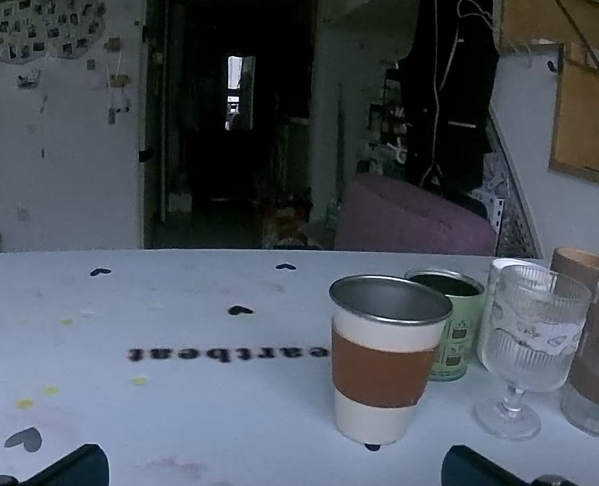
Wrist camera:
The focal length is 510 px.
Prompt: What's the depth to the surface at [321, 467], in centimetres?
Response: 29.5cm

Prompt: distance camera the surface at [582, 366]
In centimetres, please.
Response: 35.3cm

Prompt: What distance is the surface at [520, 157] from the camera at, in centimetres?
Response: 97.9cm

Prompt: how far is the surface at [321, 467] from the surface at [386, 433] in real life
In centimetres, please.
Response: 5.3cm

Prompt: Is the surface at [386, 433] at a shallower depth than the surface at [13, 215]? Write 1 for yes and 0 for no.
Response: 1

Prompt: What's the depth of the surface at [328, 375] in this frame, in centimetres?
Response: 41.3cm

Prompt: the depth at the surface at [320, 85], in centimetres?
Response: 289.6cm

